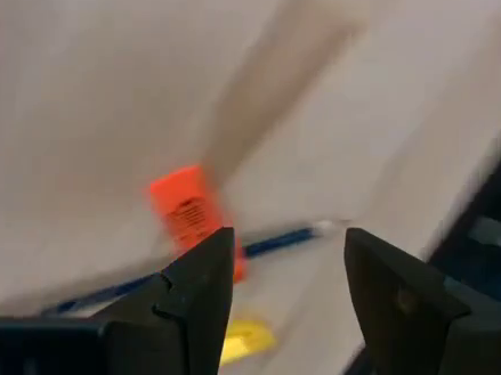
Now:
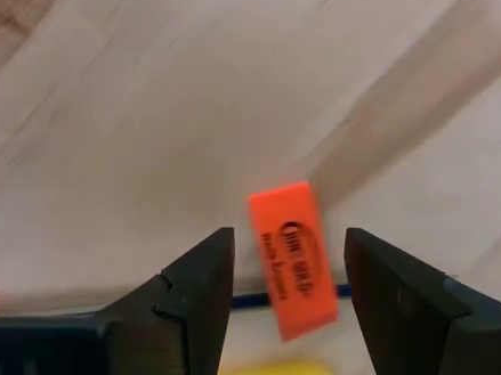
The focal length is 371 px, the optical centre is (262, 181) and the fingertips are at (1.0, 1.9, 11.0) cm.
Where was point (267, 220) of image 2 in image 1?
[168, 202]
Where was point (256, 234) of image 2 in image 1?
[159, 216]
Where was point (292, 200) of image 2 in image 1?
[188, 181]
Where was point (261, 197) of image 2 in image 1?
[161, 184]
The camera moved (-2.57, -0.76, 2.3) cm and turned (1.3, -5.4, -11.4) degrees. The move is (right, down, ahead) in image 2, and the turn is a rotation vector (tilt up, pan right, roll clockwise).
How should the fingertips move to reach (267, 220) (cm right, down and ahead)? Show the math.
In image 1: (168, 202)
Lens distortion: small
With the camera's turn undone = (168, 202) rotated by (-1.3, 5.4, 11.4) degrees = (201, 195)
Disparity in x = 201 − 267 = -66 px
Pixels from centre = 201 − 262 = -61 px
Depth = (focal length × move right − pixels from centre × move ahead) / disparity = (371 × (-2.57) − (-61) × 2.3) / (-66) = (-953.47 − (-140.3)) / (-66) = -813.17 / (-66) = 12.3 cm
Right of the camera = (x − centre x) × depth / focal length = (267 − 262) × 12.3 / 371 = 0.2 cm
Down from the camera = (y − centre y) × depth / focal length = (220 − 181) × 12.3 / 371 = 1.3 cm
From the fingertips = (right, down, depth) − fingertips = (0.2, 1.3, 12.3) − (1.0, 1.9, 11.0) = (-0.8, -0.6, 1.3) cm
Between the fingers? maybe
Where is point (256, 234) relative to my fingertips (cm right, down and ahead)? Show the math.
In image 1: (159, 216)
Lens distortion: small
With the camera's turn undone = (159, 216) rotated by (-1.3, 5.4, 11.4) degrees = (190, 206)
Disparity in x = 190 − 256 = -66 px
Pixels from centre = 190 − 262 = -72 px
Depth = (focal length × move right − pixels from centre × move ahead) / disparity = (371 × (-2.57) − (-72) × 2.3) / (-66) = (-953.47 − (-165.6)) / (-66) = -787.87 / (-66) = 11.9 cm
Right of the camera = (x − centre x) × depth / focal length = (256 − 262) × 11.9 / 371 = -0.2 cm
Down from the camera = (y − centre y) × depth / focal length = (234 − 181) × 11.9 / 371 = 1.7 cm
From the fingertips = (right, down, depth) − fingertips = (-0.2, 1.7, 11.9) − (1.0, 1.9, 11.0) = (-1.2, -0.2, 0.9) cm
Between the fingers? maybe
